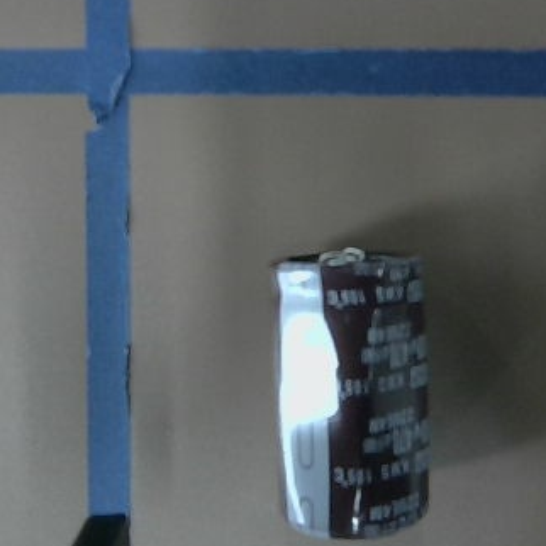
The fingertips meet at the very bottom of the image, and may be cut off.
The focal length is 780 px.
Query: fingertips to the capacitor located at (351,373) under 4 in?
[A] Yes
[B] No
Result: A
